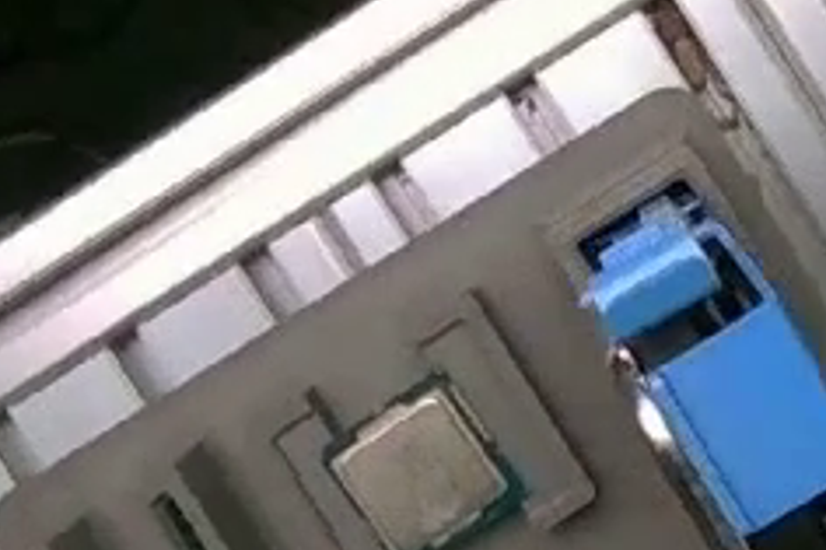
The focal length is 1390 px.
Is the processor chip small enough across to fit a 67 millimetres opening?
yes

